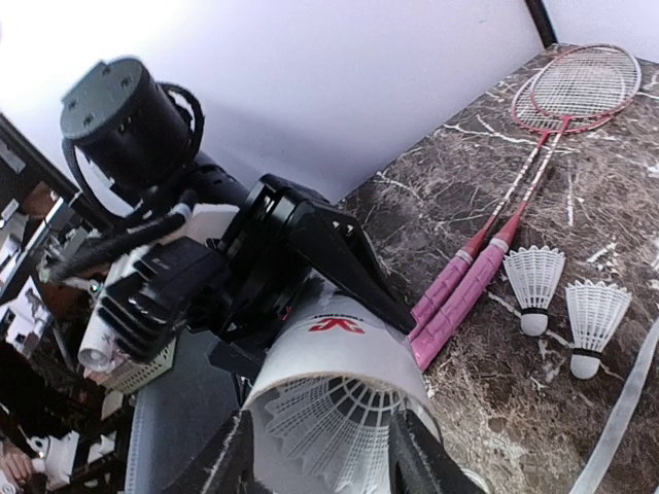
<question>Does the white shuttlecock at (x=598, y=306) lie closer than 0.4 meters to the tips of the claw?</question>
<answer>Yep</answer>
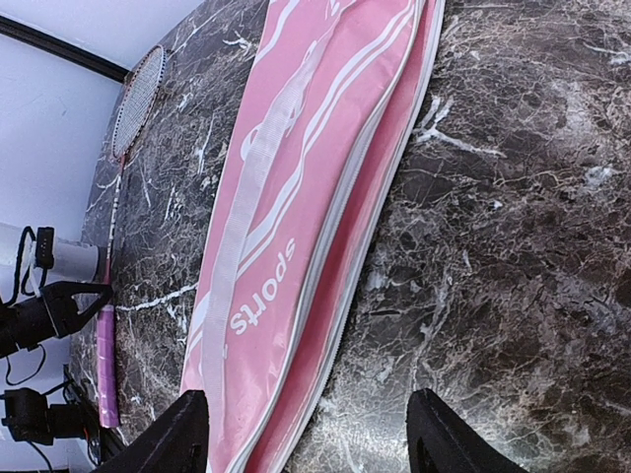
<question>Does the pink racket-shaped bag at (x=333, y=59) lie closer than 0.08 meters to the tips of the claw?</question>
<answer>Nope</answer>
